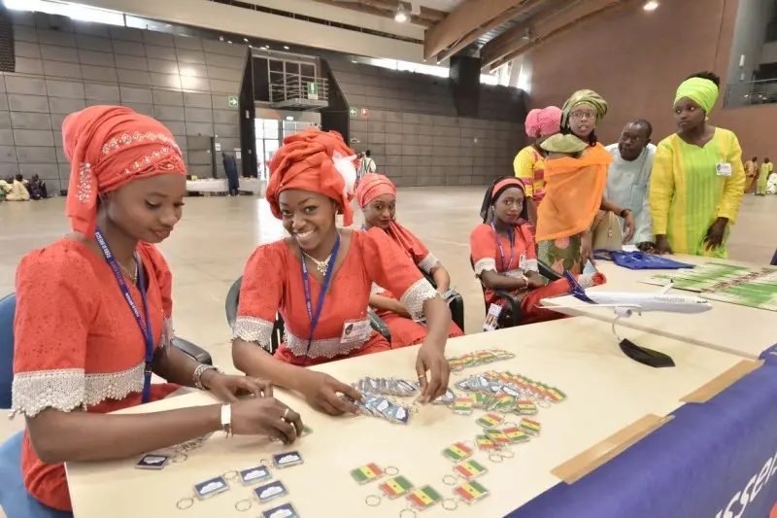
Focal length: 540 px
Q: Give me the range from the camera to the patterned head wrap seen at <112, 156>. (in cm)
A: around 108.7 cm
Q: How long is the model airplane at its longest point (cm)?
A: around 46.0 cm
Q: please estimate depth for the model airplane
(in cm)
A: around 150.6 cm
